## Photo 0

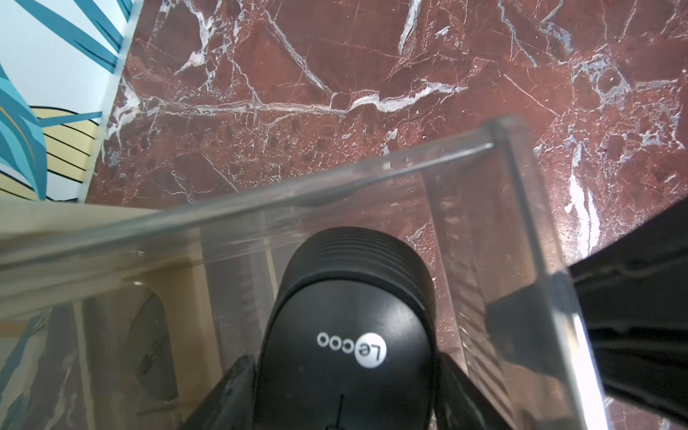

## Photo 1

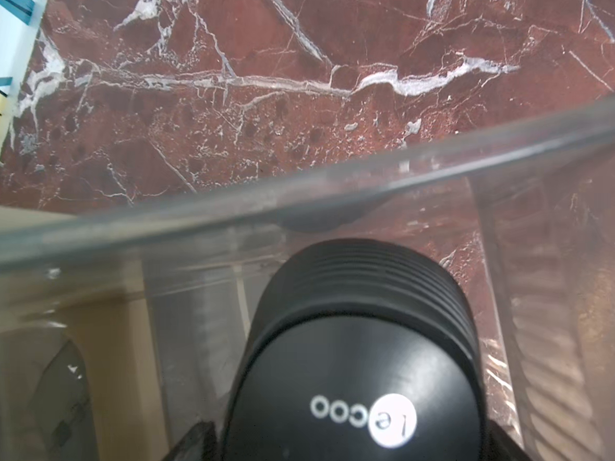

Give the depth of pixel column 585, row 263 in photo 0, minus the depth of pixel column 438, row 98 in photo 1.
-7 in

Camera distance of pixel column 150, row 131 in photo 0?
13 in

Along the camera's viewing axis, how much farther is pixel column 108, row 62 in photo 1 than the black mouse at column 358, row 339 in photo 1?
10 in

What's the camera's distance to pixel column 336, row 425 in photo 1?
3 in

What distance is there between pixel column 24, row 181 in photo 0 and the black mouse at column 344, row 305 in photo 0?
17 in

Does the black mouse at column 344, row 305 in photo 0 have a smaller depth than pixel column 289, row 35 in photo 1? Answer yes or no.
yes

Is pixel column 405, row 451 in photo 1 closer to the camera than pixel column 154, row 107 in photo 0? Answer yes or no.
yes

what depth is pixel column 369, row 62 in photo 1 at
10 in

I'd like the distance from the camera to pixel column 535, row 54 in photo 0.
10 in

